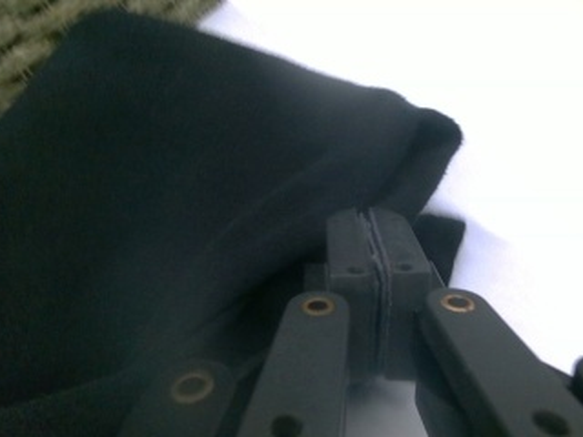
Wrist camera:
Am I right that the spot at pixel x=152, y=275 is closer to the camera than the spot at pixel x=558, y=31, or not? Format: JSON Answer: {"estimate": true}
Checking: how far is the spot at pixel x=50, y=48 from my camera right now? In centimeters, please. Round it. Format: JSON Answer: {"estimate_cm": 19}
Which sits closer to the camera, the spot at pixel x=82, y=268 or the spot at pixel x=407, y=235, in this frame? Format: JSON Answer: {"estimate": "spot at pixel x=407, y=235"}
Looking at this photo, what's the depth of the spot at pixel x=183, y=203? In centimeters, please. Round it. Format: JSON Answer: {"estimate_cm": 12}
